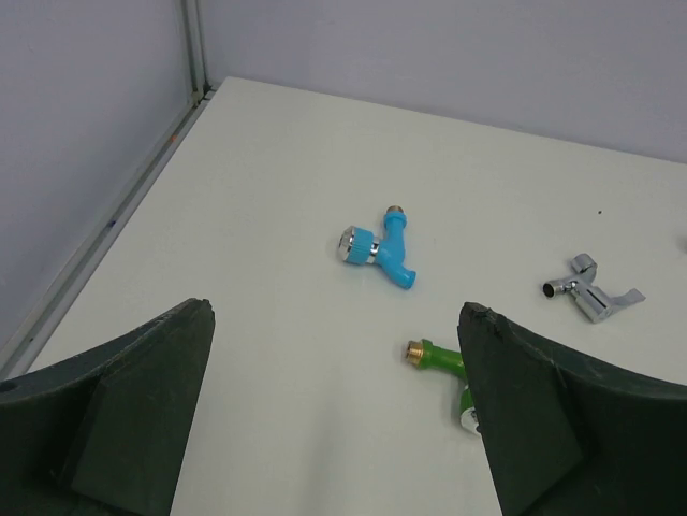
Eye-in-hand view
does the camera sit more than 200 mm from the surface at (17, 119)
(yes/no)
yes

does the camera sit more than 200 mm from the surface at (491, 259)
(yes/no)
yes

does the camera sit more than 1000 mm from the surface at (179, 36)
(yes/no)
no

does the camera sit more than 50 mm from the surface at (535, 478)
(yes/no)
yes

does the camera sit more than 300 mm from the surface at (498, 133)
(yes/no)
yes

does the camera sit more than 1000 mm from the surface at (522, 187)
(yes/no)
no

